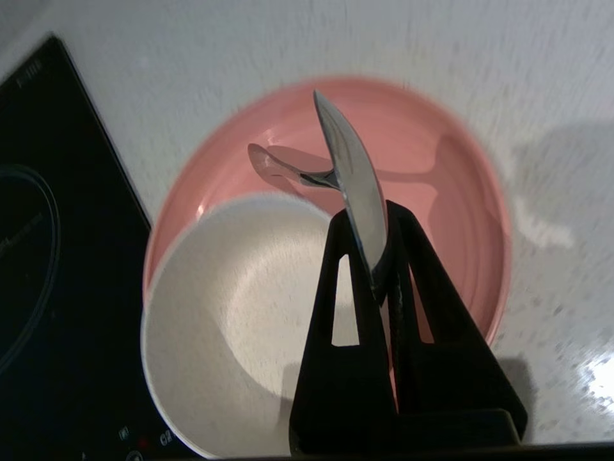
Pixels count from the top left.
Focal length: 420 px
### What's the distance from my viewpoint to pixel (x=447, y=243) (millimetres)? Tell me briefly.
In camera coordinates, pixel (x=447, y=243) has a depth of 203 millimetres.

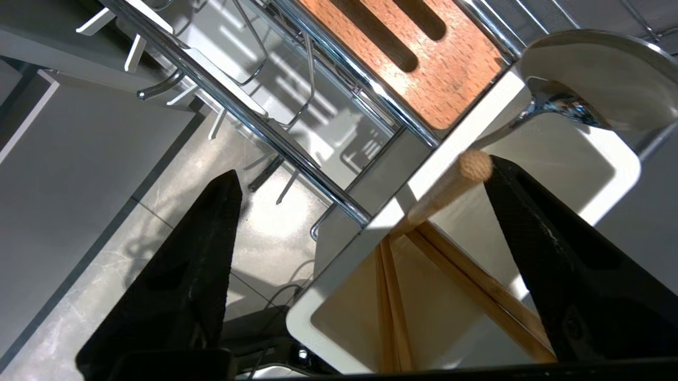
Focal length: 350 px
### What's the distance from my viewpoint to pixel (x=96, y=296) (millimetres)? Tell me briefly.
In camera coordinates, pixel (x=96, y=296) has a depth of 793 millimetres.

